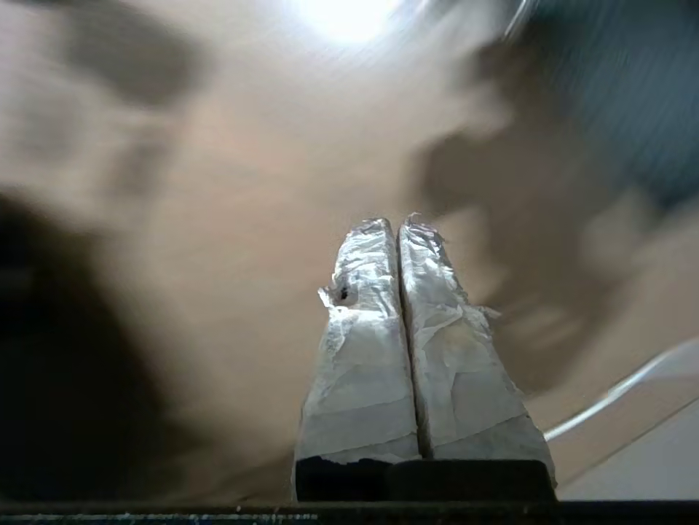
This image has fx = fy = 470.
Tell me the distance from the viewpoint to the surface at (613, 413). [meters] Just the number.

0.511

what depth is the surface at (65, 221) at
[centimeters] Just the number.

52.1

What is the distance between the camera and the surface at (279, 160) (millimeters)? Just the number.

436

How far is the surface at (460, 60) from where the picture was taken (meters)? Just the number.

0.367

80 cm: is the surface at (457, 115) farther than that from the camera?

No.

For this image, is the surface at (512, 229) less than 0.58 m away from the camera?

Yes.

